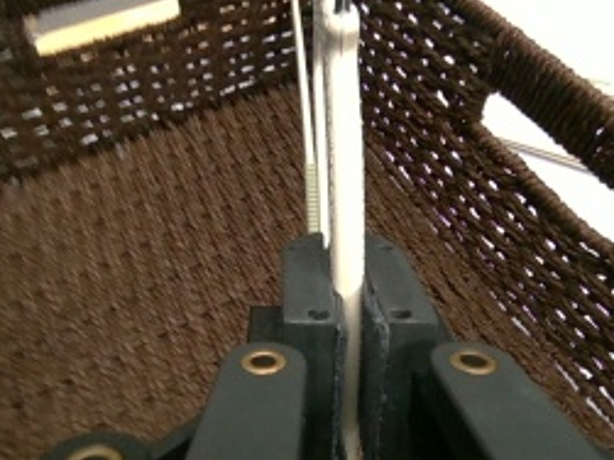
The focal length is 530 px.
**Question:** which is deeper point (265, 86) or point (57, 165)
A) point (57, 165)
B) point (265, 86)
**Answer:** B)

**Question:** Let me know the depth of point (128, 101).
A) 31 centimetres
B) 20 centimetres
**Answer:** A)

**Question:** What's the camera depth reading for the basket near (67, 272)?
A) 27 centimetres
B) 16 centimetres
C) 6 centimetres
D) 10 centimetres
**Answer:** A)

